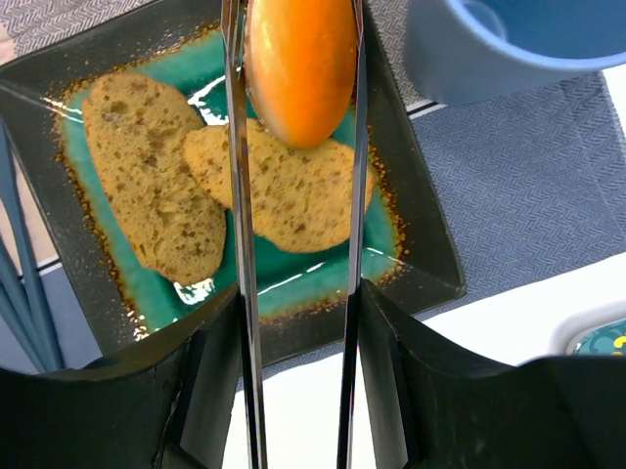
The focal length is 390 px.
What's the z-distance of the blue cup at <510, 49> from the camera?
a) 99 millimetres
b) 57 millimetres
a) 99 millimetres
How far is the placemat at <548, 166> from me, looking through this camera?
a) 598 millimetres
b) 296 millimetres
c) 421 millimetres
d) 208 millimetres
d) 208 millimetres
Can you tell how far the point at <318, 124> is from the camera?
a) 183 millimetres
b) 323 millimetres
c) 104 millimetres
a) 183 millimetres
